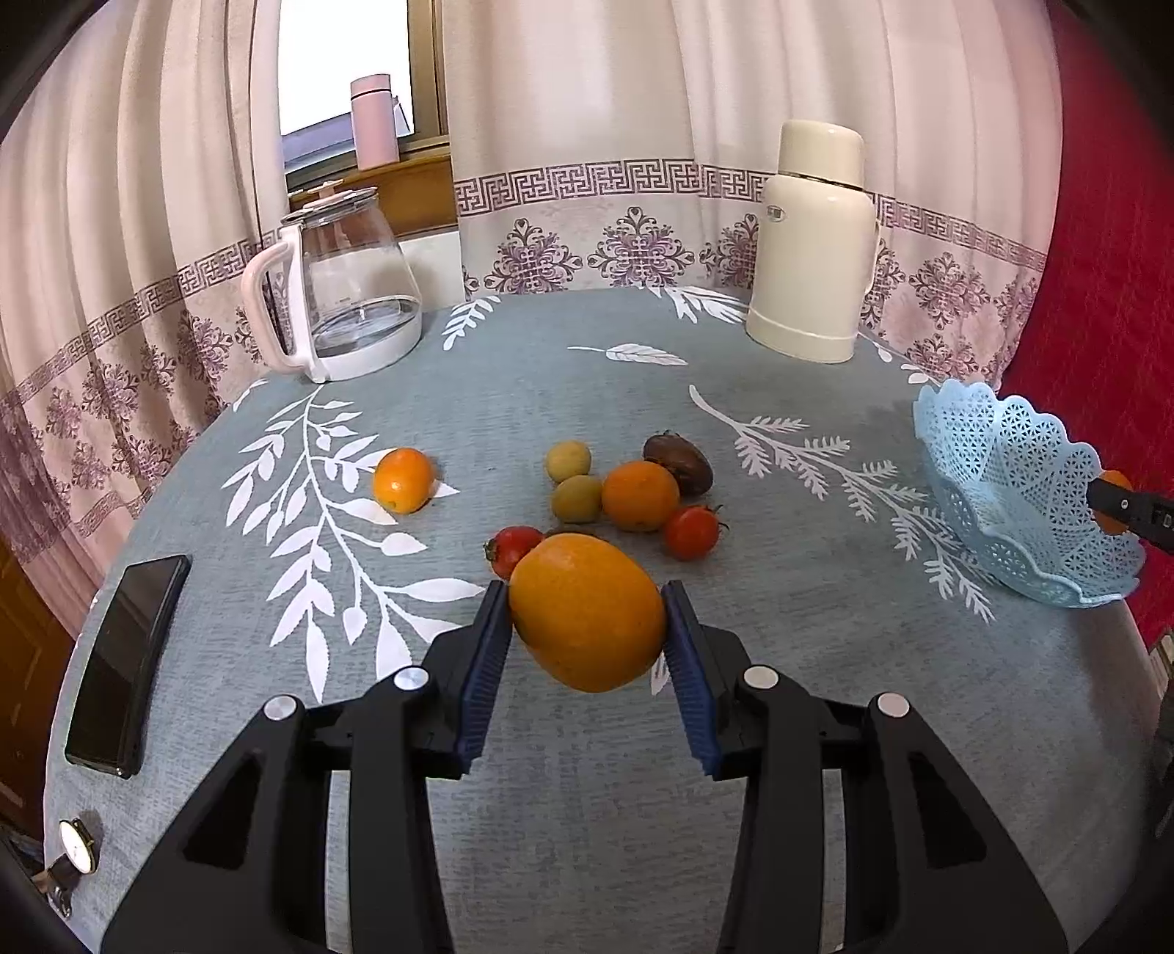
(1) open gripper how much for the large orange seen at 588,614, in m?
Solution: approx. 0.04 metres
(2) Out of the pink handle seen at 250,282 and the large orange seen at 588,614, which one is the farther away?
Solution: the pink handle
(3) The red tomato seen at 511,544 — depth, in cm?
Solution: approx. 21 centimetres
